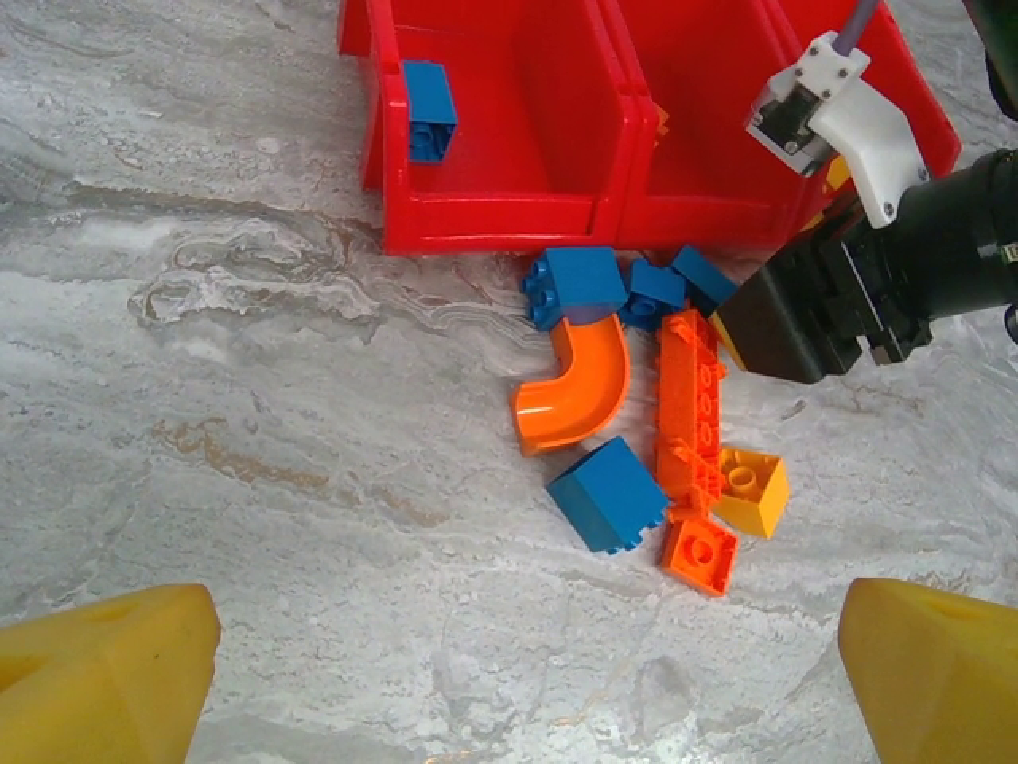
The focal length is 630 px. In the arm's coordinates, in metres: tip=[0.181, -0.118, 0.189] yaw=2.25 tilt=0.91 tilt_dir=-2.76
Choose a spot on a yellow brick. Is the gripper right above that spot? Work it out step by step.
Yellow brick: pixel (751, 489)
Spot straight below the gripper: (370, 638)
Error right in the picture ≈ 0.177 m
Error up in the picture ≈ 0.069 m
Picture right, in the arm's axes = (cos(yaw), sin(yaw)) = (cos(2.25), sin(2.25)) = (-0.628, 0.778)
Picture up, in the arm's axes = (-sin(yaw), cos(yaw)) = (-0.778, -0.628)
Move = error right × picture right + error up × picture up = 0.177 × (-0.628, 0.778) + 0.069 × (-0.778, -0.628) = (-0.165, 0.094) m
New position = tip + move = (0.181, -0.118) + (-0.165, 0.094) = (0.016, -0.024) m
Length of the move = √((-0.165)² + 0.094²) = 0.190 m
Lined up (within 0.02 m)? 0.190 ≥ 0.02, so no
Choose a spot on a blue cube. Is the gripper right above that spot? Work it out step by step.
Blue cube: pixel (608, 495)
Spot straight below the gripper: (370, 638)
Error right in the picture ≈ 0.093 m
Error up in the picture ≈ 0.058 m
Picture right, in the arm's axes = (cos(yaw), sin(yaw)) = (cos(2.25), sin(2.25)) = (-0.628, 0.778)
Picture up, in the arm's axes = (-sin(yaw), cos(yaw)) = (-0.778, -0.628)
Move = error right × picture right + error up × picture up = 0.093 × (-0.628, 0.778) + 0.058 × (-0.778, -0.628) = (-0.104, 0.036) m
New position = tip + move = (0.181, -0.118) + (-0.104, 0.036) = (0.077, -0.082) m
Length of the move = √((-0.104)² + 0.036²) = 0.110 m
Lined up (within 0.02 m)? 0.110 ≥ 0.02, so no
